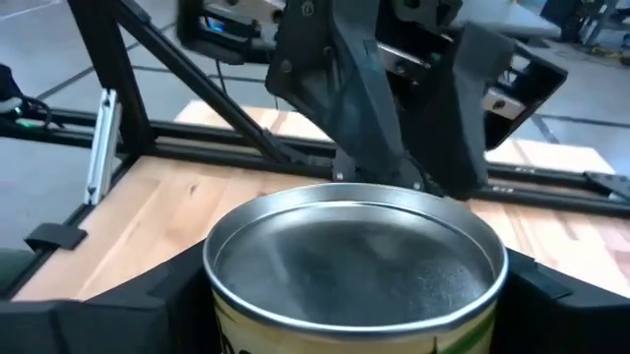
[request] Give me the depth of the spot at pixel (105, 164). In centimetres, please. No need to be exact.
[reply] 42
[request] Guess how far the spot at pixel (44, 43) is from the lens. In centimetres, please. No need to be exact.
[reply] 294
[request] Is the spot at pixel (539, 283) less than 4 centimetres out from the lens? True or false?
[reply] False
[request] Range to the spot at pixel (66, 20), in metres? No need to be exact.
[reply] 3.44
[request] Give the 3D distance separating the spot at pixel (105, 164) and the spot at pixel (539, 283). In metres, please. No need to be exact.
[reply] 0.49
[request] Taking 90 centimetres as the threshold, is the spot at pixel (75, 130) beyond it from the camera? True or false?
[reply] False
